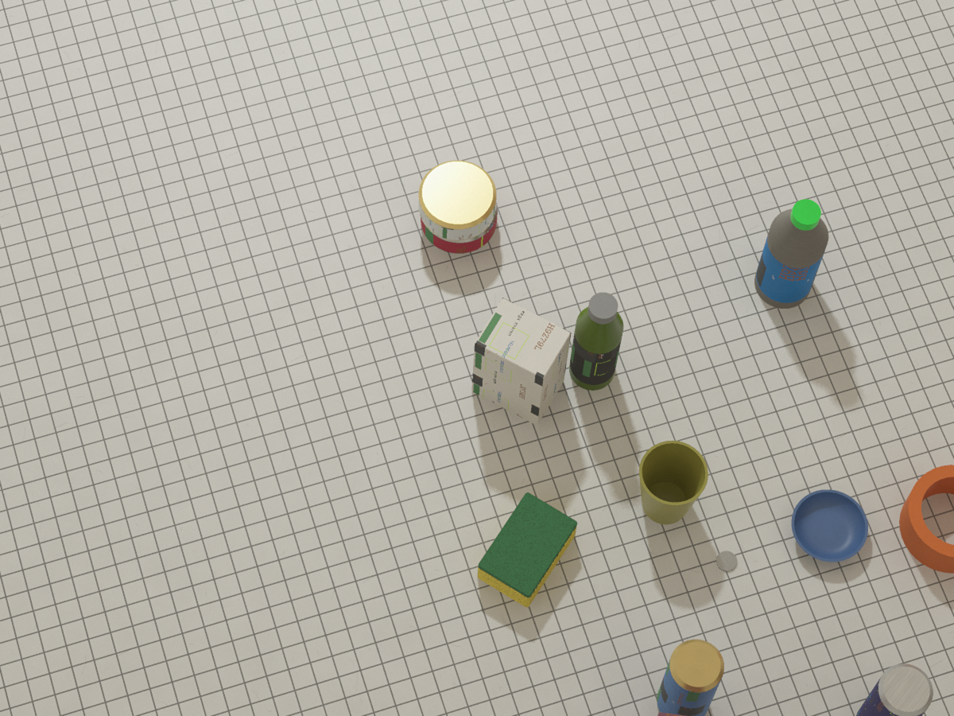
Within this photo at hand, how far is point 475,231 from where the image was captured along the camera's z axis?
246.0cm

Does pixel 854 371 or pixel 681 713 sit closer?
pixel 681 713

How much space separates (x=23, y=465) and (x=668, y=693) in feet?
2.362

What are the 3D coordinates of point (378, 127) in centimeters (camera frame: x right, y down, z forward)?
(-11.2, -26.1, 257.0)

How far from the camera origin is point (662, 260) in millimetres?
2510

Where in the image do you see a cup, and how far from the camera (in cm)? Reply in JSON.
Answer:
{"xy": [671, 480], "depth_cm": 239.4}

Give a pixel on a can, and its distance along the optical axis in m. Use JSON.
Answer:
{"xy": [457, 200], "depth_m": 2.455}

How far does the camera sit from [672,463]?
7.752 ft

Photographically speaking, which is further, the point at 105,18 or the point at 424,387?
the point at 105,18

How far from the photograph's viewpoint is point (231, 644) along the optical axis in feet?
7.598

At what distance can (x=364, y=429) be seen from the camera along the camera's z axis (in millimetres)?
2417

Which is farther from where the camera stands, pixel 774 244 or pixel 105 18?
pixel 105 18

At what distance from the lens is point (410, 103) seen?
2584 mm

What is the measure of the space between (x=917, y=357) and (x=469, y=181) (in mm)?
524

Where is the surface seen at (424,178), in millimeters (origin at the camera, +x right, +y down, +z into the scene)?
(-57, -195, 2466)

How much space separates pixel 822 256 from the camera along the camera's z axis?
2.407 meters

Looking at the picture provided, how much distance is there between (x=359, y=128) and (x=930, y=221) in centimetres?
65.1

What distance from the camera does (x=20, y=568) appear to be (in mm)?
2343

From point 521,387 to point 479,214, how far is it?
8.33 inches
